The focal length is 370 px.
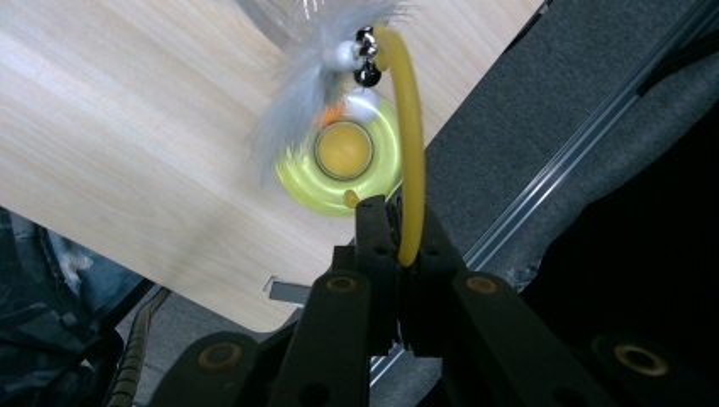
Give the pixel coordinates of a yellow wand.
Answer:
(411, 153)

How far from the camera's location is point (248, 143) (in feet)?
1.070

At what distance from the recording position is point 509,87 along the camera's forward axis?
102.8cm

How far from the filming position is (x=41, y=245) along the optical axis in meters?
0.329

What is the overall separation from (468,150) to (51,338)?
38.70 inches

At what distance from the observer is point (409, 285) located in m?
0.084

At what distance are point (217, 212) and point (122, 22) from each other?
6.58 inches

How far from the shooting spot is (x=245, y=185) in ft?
1.108

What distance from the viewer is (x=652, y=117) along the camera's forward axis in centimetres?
112.6

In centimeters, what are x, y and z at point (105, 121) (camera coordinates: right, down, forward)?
(-20.7, -6.7, 30.0)

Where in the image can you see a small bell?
[365, 58]

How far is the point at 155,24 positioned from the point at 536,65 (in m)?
1.013

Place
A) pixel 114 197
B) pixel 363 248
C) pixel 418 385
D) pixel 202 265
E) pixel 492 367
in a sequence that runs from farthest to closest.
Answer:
pixel 418 385 → pixel 202 265 → pixel 114 197 → pixel 363 248 → pixel 492 367

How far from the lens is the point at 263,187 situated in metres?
0.341

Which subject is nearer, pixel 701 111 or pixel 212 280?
pixel 212 280

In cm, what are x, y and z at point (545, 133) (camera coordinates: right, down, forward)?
(55.1, -20.7, 108.6)

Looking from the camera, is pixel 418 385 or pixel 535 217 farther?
pixel 418 385

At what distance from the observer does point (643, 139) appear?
1144 mm

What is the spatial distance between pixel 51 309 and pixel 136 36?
26.8 cm
